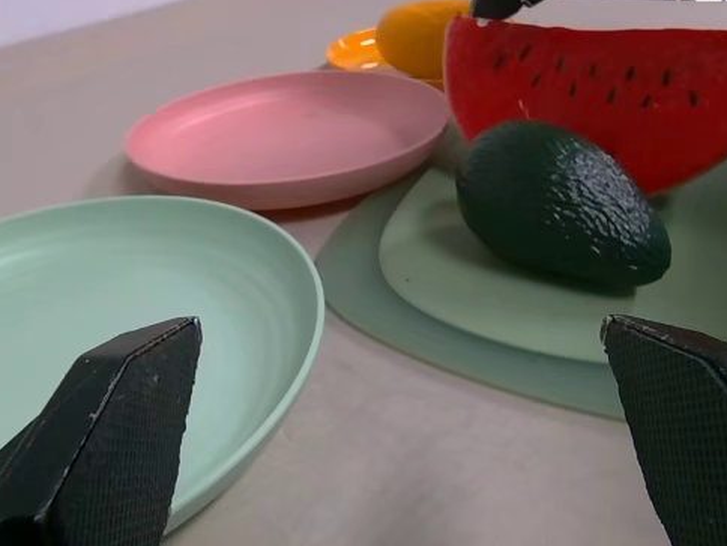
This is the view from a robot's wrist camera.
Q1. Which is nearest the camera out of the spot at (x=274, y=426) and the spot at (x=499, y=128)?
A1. the spot at (x=274, y=426)

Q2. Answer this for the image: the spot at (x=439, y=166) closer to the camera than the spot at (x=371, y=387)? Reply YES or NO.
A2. NO

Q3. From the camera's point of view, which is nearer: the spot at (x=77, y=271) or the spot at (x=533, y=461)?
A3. the spot at (x=533, y=461)

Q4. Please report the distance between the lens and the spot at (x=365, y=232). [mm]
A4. 271 millimetres

